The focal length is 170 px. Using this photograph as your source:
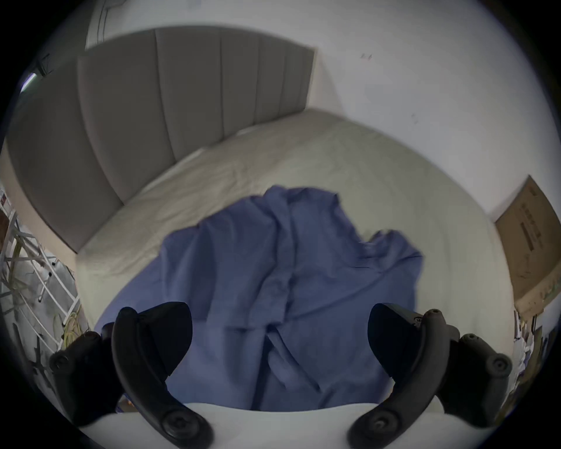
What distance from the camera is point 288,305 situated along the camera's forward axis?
0.553ft

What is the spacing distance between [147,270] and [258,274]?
0.153 m

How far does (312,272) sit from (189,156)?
35.9cm

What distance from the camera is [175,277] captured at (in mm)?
164

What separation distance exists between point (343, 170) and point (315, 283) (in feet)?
0.889

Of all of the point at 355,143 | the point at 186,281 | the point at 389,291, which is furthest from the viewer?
the point at 355,143

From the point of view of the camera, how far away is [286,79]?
1.531 ft

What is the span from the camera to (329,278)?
194 millimetres

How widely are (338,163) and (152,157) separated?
415mm

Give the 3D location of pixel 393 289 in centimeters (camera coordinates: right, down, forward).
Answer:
(15.6, 9.0, 18.5)

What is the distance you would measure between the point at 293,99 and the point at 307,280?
0.727 metres

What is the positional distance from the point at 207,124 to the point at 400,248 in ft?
1.585

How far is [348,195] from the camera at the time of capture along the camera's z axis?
0.975ft

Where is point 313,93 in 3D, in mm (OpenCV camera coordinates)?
(187, -748, 734)

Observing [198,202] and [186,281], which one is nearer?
[186,281]

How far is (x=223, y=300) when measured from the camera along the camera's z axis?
16.1cm

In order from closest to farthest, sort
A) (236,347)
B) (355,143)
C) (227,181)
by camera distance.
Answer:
1. (236,347)
2. (227,181)
3. (355,143)

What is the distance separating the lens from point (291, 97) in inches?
22.22

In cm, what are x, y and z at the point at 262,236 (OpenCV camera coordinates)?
(-2.4, 1.4, 21.7)

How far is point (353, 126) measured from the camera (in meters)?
0.607

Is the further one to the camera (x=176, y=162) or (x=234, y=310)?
(x=176, y=162)

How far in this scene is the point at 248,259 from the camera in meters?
0.194

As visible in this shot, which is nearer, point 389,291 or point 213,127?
point 389,291
